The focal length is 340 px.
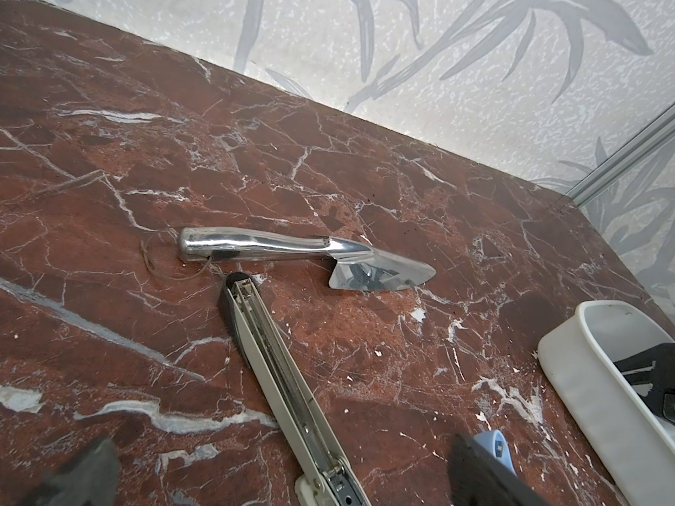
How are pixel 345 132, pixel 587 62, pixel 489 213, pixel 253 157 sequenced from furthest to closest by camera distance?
pixel 587 62
pixel 489 213
pixel 345 132
pixel 253 157

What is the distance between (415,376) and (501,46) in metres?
0.559

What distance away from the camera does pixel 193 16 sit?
1.563 feet

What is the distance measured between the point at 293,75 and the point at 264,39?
70 millimetres

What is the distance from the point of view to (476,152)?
767mm

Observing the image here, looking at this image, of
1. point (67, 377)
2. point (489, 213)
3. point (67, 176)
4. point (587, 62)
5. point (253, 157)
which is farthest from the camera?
point (587, 62)

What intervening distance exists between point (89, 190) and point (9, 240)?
7.2 cm

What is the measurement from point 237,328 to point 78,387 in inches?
4.08

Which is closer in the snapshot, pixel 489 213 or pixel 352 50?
pixel 352 50

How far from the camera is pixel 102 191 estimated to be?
0.266 meters

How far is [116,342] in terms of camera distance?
0.667 ft

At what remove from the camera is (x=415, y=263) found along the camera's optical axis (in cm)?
40.9

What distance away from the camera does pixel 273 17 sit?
506 millimetres

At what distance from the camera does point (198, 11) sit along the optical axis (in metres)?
0.474

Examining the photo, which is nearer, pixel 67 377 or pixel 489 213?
pixel 67 377

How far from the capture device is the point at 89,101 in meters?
0.321

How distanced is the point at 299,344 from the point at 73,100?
1.072ft

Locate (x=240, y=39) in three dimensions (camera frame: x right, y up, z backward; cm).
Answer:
(-15.3, 30.8, -51.3)

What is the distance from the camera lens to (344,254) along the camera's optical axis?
33.2 cm

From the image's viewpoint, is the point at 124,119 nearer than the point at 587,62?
Yes

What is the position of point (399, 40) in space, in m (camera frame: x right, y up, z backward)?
(0.093, 0.318, -0.576)

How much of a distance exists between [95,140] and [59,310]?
0.177 metres

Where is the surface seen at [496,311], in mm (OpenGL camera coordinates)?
(185, -66, -443)
